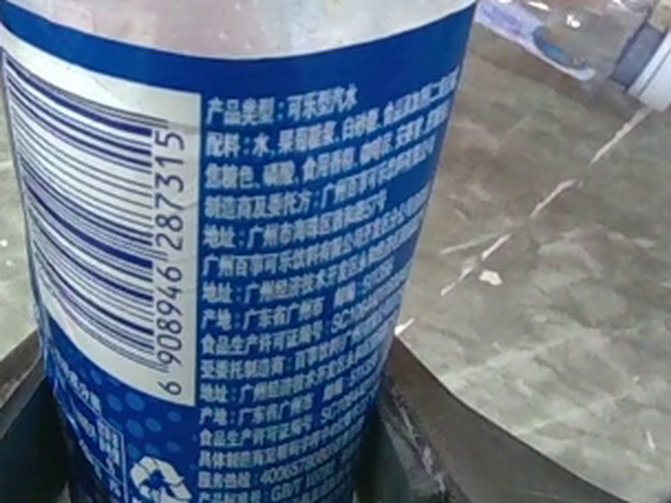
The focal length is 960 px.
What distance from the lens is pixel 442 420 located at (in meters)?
0.103

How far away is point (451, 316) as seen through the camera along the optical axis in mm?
387

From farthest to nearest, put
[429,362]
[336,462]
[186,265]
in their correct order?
[429,362] → [336,462] → [186,265]

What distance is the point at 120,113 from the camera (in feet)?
0.258

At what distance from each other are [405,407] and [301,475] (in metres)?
0.014

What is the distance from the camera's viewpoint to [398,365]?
123 millimetres

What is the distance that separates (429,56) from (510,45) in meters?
0.401

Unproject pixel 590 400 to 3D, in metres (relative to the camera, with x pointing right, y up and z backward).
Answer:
(0.094, -0.055, -0.367)

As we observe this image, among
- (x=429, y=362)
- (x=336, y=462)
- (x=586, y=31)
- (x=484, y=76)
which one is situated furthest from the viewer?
(x=484, y=76)

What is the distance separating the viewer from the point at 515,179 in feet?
1.391

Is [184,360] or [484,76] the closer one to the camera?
[184,360]

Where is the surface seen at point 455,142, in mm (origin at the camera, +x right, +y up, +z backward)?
(53, 49, -436)

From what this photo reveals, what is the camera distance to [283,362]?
0.097 metres

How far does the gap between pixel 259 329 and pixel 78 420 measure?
30mm

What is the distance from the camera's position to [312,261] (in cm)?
9.0

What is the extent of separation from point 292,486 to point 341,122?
48 mm

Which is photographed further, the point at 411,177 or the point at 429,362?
the point at 429,362

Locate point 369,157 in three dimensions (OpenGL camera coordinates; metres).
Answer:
(0.003, 0.008, -0.086)

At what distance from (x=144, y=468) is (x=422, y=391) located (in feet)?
0.108

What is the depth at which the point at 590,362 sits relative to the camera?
1.231 ft

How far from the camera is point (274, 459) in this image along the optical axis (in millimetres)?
106

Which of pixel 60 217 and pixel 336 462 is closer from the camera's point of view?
pixel 60 217
